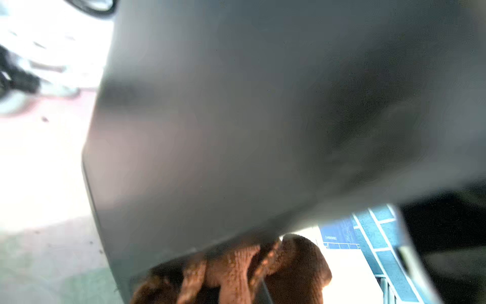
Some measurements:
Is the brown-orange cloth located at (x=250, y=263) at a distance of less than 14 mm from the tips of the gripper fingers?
no
